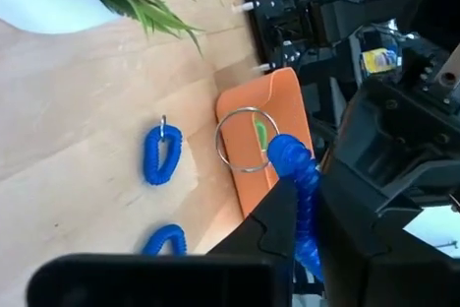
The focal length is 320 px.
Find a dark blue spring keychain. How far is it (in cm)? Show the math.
Position in the image: (165, 133)
Endpoints: (160, 184), (165, 116)
Apparent size = sqrt((165 - 160)^2 + (184 - 116)^2) = 68 px
True size: about 6.2 cm
Distance from the camera = focal length * true size / apparent size = 320 * 6.2 / 68 = 29.2 cm
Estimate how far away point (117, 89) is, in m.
0.244
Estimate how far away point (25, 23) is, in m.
0.174
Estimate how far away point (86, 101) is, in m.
0.215
